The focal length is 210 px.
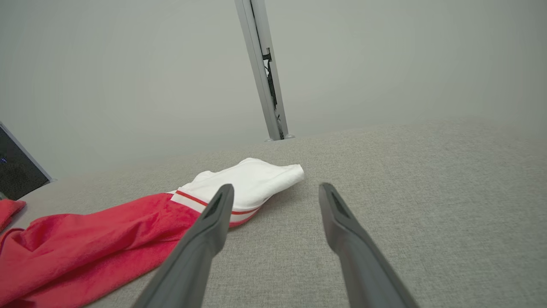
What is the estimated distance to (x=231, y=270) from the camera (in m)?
0.186

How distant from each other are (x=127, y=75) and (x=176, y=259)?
0.760 m

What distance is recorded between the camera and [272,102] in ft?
2.135

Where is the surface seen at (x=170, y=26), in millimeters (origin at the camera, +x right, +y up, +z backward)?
(-277, 384, -549)

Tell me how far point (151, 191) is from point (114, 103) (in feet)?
1.705

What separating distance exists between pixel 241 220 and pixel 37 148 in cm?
106.3

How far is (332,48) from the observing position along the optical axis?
0.556m

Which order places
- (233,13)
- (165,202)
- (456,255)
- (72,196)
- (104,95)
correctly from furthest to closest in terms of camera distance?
(104,95)
(233,13)
(72,196)
(165,202)
(456,255)

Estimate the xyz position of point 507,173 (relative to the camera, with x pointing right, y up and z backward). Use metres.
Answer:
(0.262, -0.004, -0.223)

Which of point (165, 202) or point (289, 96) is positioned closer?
point (165, 202)

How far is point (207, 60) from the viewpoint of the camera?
1.939 ft

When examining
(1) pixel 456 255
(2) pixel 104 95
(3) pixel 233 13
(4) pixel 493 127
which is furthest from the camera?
(2) pixel 104 95

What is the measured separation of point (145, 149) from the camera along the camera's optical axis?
0.755m

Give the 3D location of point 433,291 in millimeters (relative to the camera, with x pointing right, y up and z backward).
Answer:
(114, -87, -144)

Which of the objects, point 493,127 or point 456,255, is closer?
point 456,255

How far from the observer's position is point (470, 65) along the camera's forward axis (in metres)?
0.540

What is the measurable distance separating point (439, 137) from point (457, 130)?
4.2cm

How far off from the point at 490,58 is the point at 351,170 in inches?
24.09

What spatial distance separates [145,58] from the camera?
1.952ft

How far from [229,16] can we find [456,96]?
671 millimetres

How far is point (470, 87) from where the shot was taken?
57.0cm

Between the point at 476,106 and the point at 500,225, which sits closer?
the point at 500,225

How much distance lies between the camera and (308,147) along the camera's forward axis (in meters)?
0.360
